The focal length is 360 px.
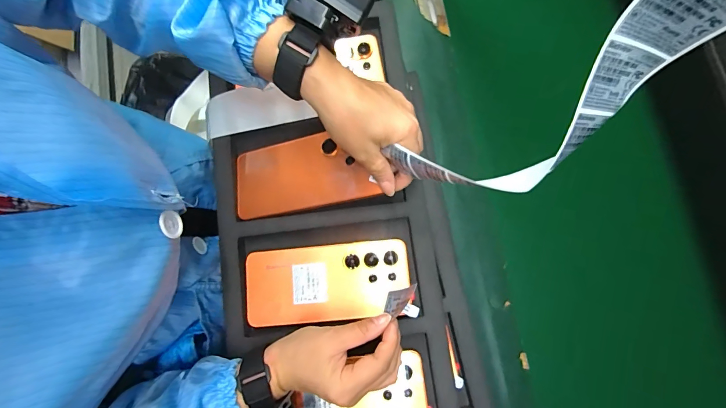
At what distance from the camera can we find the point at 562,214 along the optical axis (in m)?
0.503

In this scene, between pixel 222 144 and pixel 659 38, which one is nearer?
pixel 659 38

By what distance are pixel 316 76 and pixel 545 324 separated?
458 millimetres

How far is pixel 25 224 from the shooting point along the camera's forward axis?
197mm

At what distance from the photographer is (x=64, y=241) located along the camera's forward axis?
0.203 m

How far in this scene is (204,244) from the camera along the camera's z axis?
38.0 cm

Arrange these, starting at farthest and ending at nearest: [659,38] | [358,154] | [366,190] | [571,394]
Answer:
[571,394], [366,190], [358,154], [659,38]

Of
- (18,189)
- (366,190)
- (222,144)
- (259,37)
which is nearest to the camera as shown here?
(18,189)

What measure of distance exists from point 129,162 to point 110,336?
10.0 centimetres

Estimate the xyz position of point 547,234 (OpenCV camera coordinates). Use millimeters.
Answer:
(264, 44, 508)

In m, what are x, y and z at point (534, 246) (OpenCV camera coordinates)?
(0.247, 0.061, 0.511)

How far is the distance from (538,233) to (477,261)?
0.095 meters

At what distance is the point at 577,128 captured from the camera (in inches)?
7.85

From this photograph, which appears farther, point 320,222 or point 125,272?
point 320,222

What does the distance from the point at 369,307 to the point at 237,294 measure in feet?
0.451

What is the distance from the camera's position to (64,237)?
0.666ft

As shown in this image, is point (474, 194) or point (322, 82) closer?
point (322, 82)

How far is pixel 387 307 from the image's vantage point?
1.084ft

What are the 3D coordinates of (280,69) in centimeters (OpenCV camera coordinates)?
(-6.2, -10.1, 26.8)

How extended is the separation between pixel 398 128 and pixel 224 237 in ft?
0.722

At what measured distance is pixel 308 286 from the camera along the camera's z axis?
1.213 feet

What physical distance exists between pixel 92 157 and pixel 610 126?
0.547m

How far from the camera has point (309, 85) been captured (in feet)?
0.862
